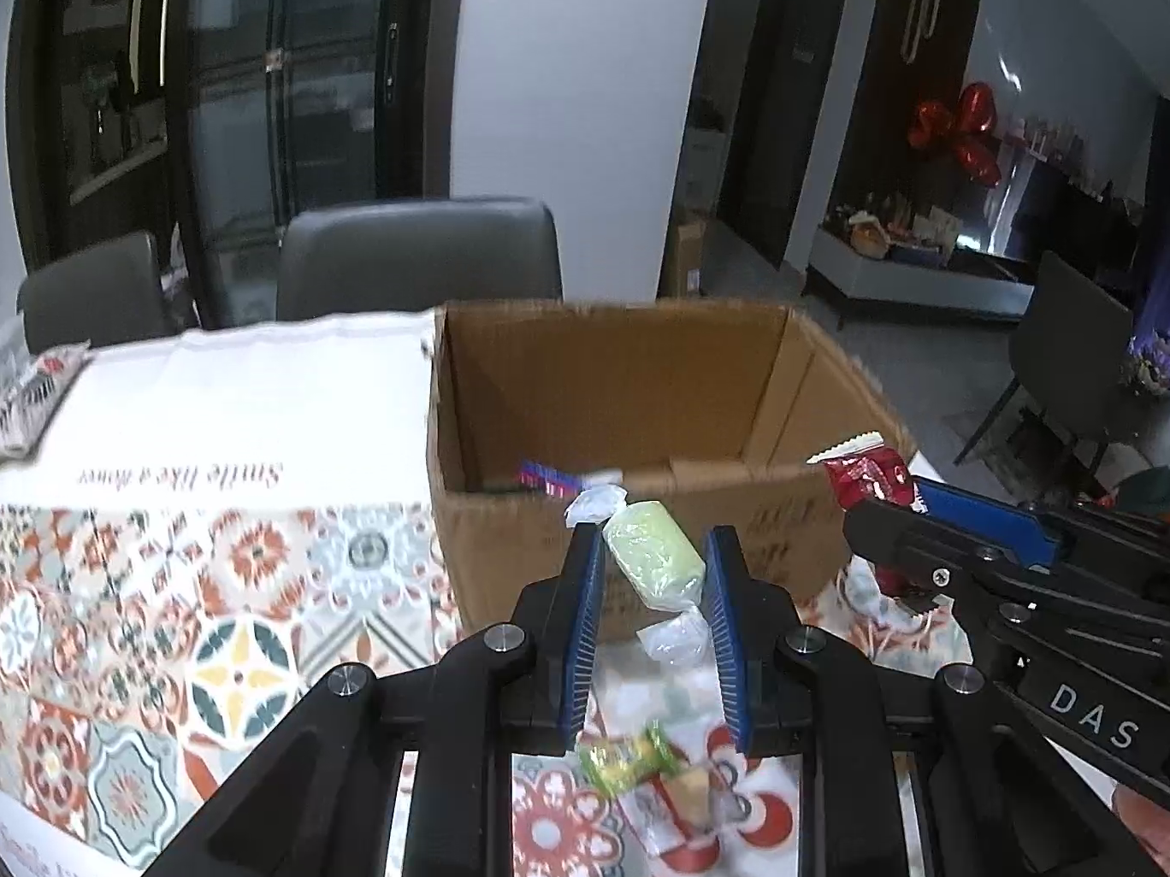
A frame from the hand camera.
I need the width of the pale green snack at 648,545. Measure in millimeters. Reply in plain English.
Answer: 17 millimeters
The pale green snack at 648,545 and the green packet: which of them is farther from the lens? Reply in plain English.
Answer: The green packet.
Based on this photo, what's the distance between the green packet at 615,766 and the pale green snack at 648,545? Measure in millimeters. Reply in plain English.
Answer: Approximately 183 millimeters.
